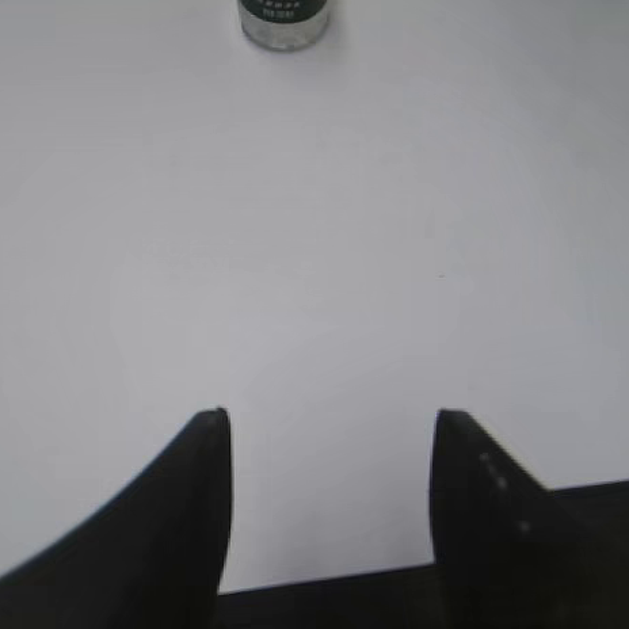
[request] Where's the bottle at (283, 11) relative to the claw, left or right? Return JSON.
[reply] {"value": "left"}
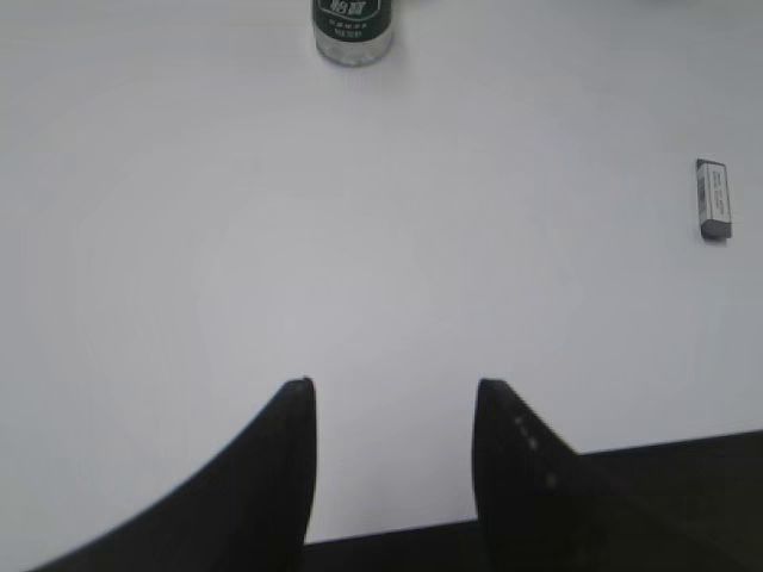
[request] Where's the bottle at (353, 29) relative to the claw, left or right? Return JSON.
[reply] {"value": "left"}
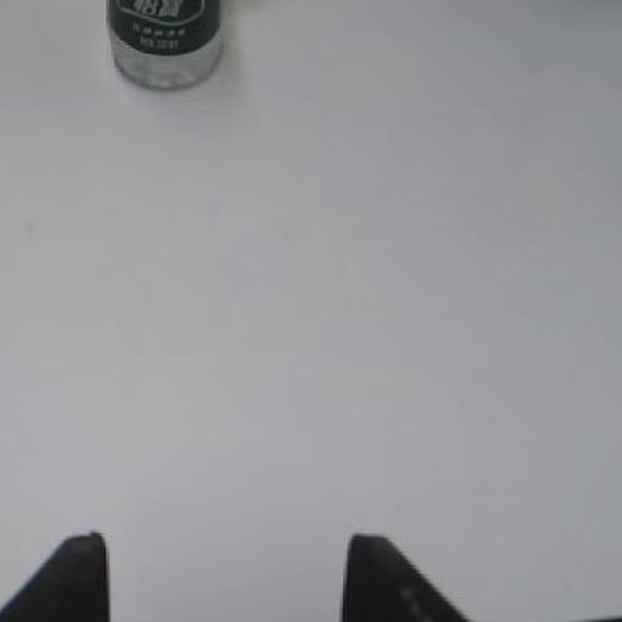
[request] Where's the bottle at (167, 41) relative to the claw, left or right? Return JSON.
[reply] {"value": "left"}
